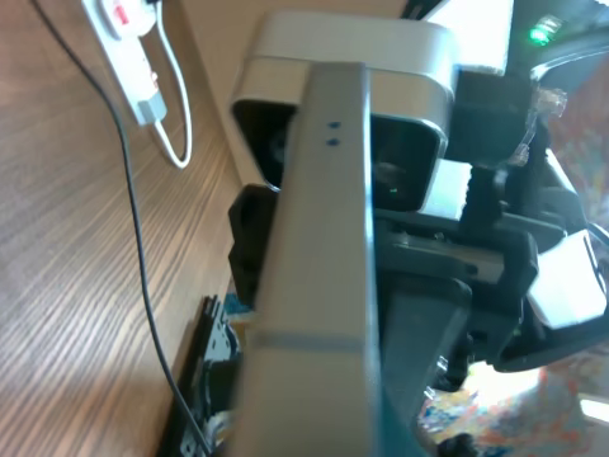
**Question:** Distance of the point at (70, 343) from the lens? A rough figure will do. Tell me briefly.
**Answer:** Roughly 13 in from the viewpoint.

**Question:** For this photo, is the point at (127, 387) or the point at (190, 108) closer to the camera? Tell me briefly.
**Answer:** the point at (127, 387)

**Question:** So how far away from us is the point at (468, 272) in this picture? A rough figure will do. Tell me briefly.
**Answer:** About 5 in from the camera.

